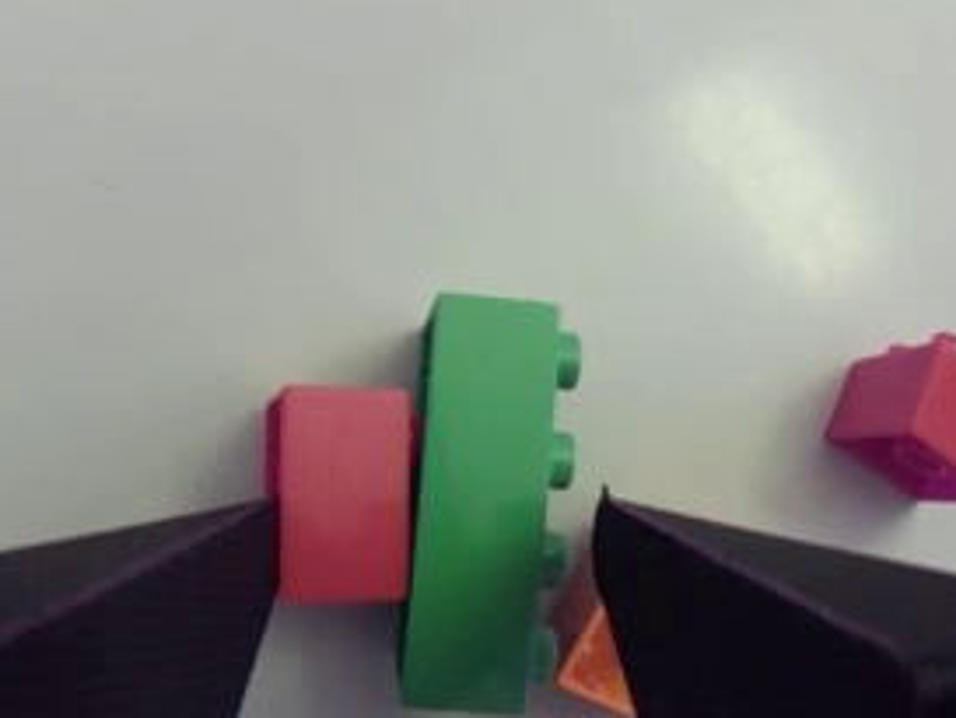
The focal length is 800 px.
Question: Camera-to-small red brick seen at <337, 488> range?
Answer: 12.2 cm

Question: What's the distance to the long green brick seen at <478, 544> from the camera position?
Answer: 12.5 cm

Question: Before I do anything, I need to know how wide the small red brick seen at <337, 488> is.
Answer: 2.2 cm

